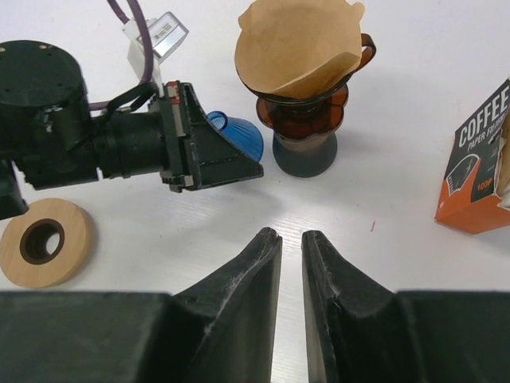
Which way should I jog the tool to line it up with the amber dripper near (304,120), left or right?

Right

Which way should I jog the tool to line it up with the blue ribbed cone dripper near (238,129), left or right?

Left

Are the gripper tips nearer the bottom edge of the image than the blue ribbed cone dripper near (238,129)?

Yes

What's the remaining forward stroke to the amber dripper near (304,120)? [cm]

About 18.4 cm

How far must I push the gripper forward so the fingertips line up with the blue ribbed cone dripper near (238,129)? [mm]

About 266 mm

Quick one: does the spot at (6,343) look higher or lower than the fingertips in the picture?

Lower

